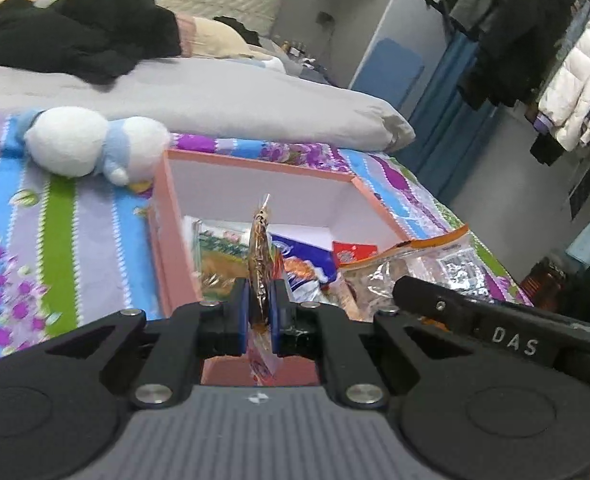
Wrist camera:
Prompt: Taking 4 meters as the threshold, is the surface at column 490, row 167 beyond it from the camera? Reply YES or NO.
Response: NO.

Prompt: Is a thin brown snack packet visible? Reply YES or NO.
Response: YES.

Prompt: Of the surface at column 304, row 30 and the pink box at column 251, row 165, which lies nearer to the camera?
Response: The pink box at column 251, row 165.

